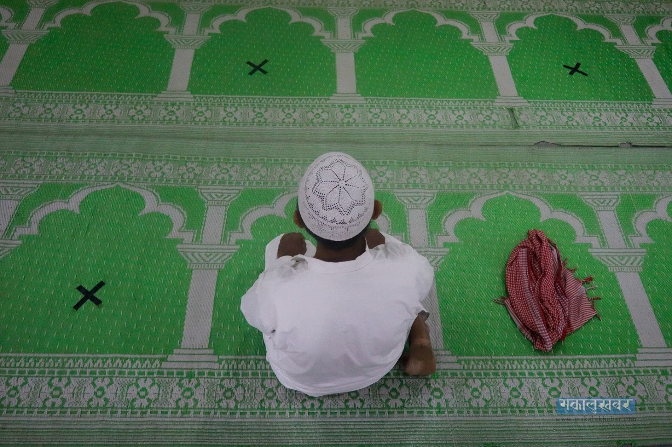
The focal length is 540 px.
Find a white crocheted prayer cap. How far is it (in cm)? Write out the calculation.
Position in the image: (336, 197)
Endpoints: (334, 152), (337, 239)
Size in the image = √((337 − 334)² + (239 − 152)²) = 87 px
True size ≈ 20.0 cm
Distance from the camera = focal length × true size / size in the image = 540 × 20.0 / 87 = 124.1 cm
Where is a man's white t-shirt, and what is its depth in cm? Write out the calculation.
Position in the image: (337, 315)
Endpoints: (265, 339), (433, 280)
Size in the image = √((433 − 265)² + (339 − 280)²) = 178 px
True size ≈ 41.3 cm
Distance from the camera = focal length × true size / size in the image = 540 × 41.3 / 178 = 125.3 cm
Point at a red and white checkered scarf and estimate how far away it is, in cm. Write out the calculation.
Position in the image: (544, 293)
Endpoints: (528, 232), (560, 338)
Size in the image = √((560 − 528)² + (338 − 232)²) = 111 px
True size ≈ 38.0 cm
Distance from the camera = focal length × true size / size in the image = 540 × 38.0 / 111 = 184.9 cm
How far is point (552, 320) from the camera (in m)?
1.769
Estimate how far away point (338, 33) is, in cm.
265.7
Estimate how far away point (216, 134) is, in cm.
225.3
